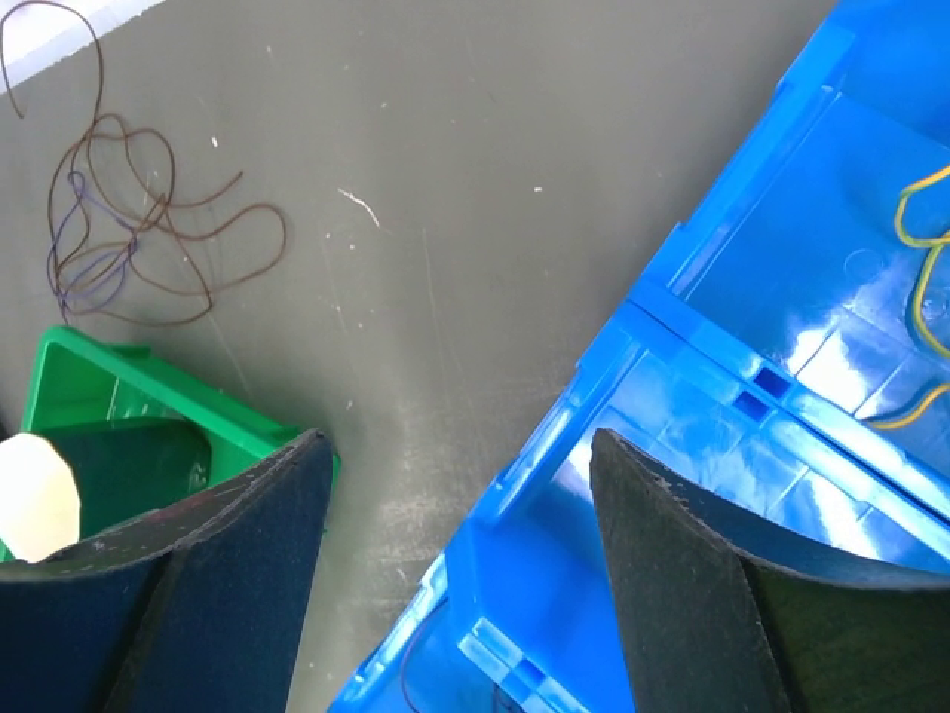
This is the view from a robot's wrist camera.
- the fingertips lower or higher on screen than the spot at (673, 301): lower
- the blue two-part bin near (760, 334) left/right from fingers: right 15.4 cm
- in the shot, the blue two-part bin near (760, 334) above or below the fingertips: above
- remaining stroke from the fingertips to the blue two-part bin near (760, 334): 12.5 cm
